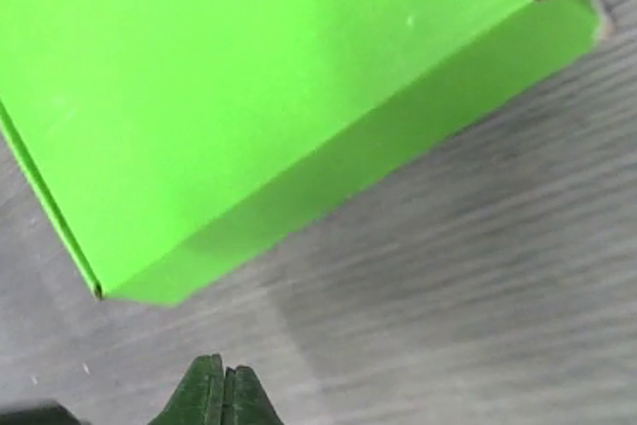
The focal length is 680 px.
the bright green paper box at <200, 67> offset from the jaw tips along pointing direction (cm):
3.7
